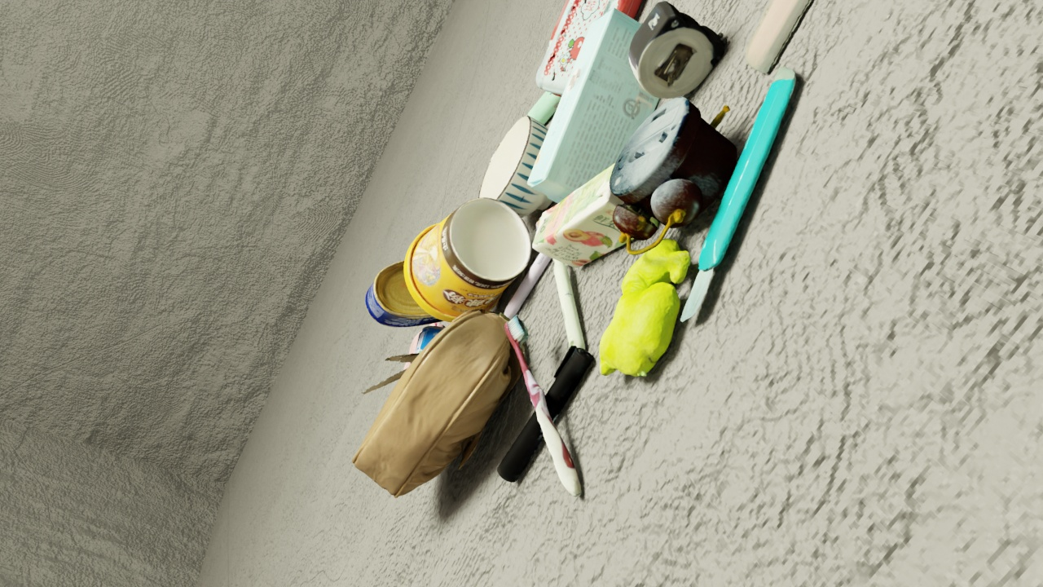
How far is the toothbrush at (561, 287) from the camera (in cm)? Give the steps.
Edge pixels: (542, 214), (581, 348)
Actual span across the view ≈ 12.8 cm
Span in the image = √((581 − 542)² + (348 − 214)²) = 140 px
Focal length ≈ 750 px
Depth = focal length × actual span / span in the image = 750 × 12.8 / 140 = 68.6 cm
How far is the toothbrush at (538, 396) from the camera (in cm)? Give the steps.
Edge pixels: (510, 320), (576, 497)
Actual span across the view ≈ 15.1 cm
Span in the image = √((576 − 510)² + (497 − 320)²) = 189 px
Depth = focal length × actual span / span in the image = 750 × 15.1 / 189 = 59.9 cm
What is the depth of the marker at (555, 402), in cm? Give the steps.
Edge pixels: (585, 349), (506, 480)
Actual span across the view ≈ 12.6 cm
Span in the image = √((585 − 506)² + (480 − 349)²) = 153 px
Depth = focal length × actual span / span in the image = 750 × 12.6 / 153 = 61.8 cm
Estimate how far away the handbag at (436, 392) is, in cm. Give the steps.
Edge pixels: (497, 313), (385, 490)
Actual span across the view ≈ 20.6 cm
Span in the image = √((497 − 385)² + (490 − 313)²) = 209 px
Depth = focal length × actual span / span in the image = 750 × 20.6 / 209 = 73.9 cm
